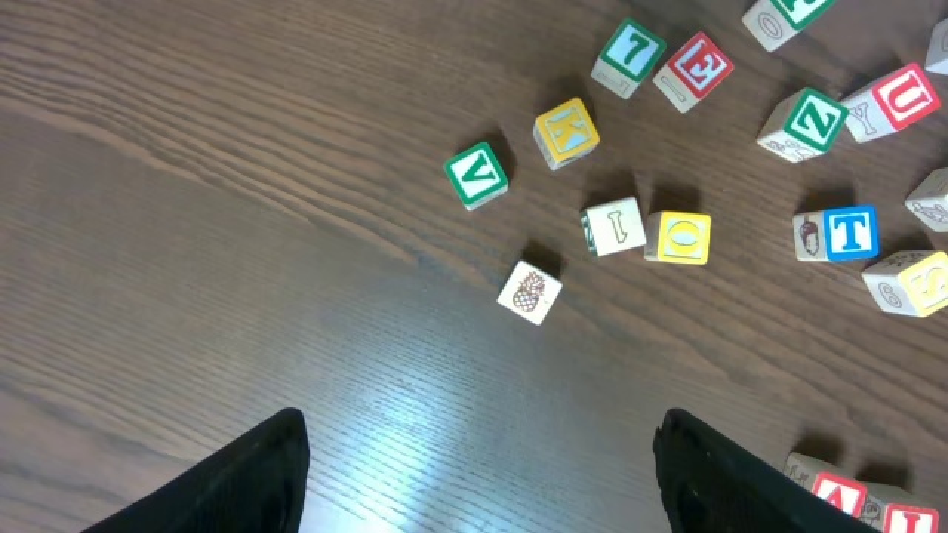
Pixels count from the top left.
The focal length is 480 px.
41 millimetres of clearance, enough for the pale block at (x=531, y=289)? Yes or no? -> Yes.
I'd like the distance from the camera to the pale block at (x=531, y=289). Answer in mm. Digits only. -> 291
